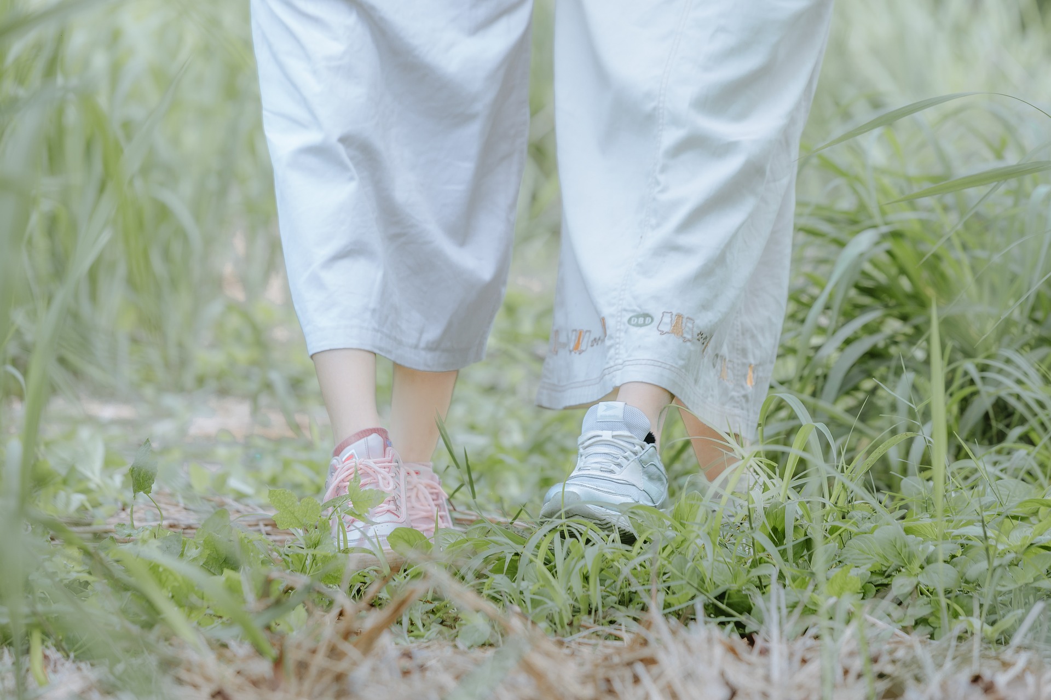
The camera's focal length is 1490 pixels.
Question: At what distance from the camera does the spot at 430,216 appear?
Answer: 5.7ft

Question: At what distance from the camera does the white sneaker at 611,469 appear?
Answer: 5.0ft

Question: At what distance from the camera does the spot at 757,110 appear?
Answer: 5.4ft

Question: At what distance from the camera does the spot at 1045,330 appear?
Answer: 6.3ft

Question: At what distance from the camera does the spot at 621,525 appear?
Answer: 4.8ft

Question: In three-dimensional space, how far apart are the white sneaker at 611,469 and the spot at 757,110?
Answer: 1.4ft

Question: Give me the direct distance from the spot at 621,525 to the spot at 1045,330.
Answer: 2.5ft

